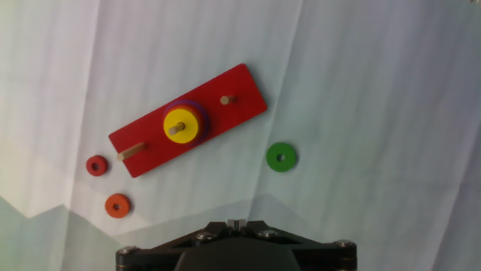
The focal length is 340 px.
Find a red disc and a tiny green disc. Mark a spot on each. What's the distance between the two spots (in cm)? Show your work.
Red disc: pixel (98, 164), depth ~ 40.6 cm
Tiny green disc: pixel (281, 157), depth ~ 39.2 cm
Offset in the image plane ~ 21.7 cm
Depth offset = 40.6 - 39.2 = 1.4 cm
Straight-line distance = sqrt(offset in the image plane**2 + depth offset**2) = sqrt(21.7**2 + 1.4**2) = 21.7 cm
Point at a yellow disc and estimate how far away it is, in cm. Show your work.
Location: (179, 116)
Edge pixels: (170, 112), (191, 140)
Apparent size = sqrt((191 - 170)**2 + (140 - 112)**2) = 35 px
Real size ~ 3.6 cm
Depth = focal length * real size / apparent size = 340 * 3.6 / 35 = 35.0 cm
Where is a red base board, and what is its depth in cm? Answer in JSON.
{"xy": [234, 83], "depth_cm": 37.3}
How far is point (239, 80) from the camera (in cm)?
37.2
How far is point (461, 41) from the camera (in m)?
0.363
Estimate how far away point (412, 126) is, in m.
0.380
